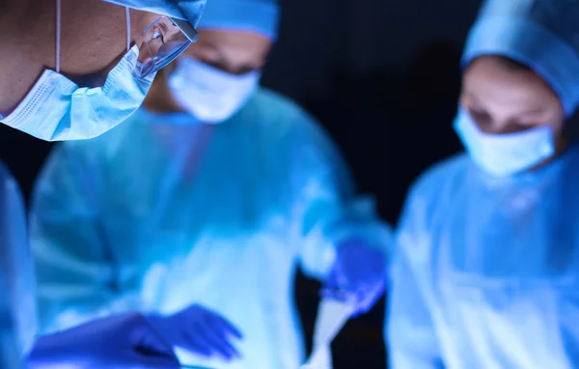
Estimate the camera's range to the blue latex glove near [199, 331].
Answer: about 1.18 m
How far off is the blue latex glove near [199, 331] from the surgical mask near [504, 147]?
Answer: about 0.53 m
